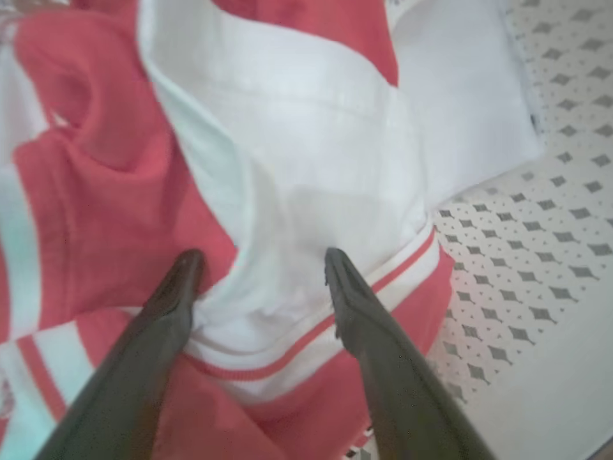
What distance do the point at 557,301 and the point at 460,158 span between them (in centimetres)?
9.0

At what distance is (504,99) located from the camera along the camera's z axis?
0.547 feet

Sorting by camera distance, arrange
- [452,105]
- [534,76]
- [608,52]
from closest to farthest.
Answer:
[608,52]
[534,76]
[452,105]

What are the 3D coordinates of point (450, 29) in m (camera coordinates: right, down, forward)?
(0.067, -0.093, 0.146)

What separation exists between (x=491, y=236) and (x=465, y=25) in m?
0.108

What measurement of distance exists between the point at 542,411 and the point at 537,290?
0.170 feet

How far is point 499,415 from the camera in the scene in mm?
133

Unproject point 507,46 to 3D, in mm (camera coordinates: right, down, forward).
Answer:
(91, -83, 146)

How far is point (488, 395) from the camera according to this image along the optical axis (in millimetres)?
139

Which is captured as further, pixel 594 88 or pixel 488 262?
pixel 488 262

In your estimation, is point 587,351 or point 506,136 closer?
point 587,351

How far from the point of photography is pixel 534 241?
165 millimetres

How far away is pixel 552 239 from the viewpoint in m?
0.159

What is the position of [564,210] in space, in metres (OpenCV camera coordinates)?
(0.123, -0.009, 0.159)

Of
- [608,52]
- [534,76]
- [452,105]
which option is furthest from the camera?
[452,105]

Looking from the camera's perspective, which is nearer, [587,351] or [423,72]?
[587,351]

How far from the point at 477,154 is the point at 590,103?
0.059 m

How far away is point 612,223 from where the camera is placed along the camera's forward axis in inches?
5.57

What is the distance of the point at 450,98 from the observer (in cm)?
17.1

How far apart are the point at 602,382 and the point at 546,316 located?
3.0 cm

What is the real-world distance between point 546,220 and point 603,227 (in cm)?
2.3

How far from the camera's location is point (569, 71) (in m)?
0.135

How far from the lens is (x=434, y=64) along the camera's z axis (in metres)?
0.159
